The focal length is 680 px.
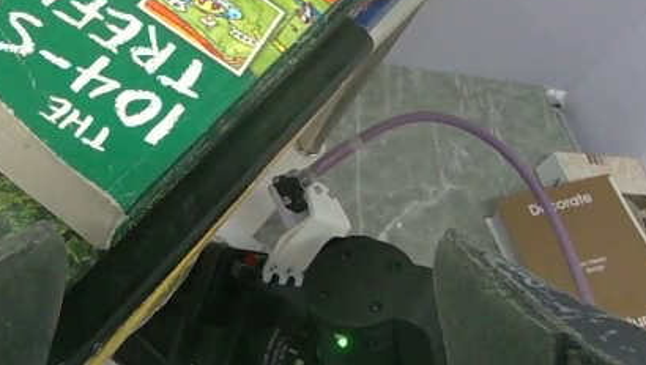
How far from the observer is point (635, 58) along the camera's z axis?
0.992 m

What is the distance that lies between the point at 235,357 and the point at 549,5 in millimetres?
711

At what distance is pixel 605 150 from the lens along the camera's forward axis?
1.036 m

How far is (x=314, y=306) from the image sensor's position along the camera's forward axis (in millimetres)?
329

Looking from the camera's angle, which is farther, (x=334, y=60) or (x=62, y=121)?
(x=334, y=60)

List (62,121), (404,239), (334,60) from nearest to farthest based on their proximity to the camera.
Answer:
1. (62,121)
2. (334,60)
3. (404,239)

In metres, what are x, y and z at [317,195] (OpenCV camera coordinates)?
(-0.004, 0.008, 0.437)

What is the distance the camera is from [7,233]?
17.6cm

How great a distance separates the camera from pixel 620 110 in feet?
3.332

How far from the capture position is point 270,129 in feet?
0.891

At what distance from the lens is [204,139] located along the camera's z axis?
0.199 metres

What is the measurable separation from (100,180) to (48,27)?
0.048 metres

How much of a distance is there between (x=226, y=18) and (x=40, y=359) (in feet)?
0.414

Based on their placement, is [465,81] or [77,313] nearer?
[77,313]

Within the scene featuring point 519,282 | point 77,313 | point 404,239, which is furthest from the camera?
point 404,239

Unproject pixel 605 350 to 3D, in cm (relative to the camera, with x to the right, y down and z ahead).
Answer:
(3.4, 2.0, 8.5)

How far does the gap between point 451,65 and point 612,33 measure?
235mm

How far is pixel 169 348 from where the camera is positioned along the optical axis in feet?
1.325

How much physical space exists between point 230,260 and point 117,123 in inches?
9.31

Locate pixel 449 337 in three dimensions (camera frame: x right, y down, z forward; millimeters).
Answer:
(25, 31, 138)

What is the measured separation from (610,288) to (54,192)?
0.725 metres

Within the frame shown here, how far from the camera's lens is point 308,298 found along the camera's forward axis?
0.333m

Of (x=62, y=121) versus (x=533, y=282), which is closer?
(x=533, y=282)
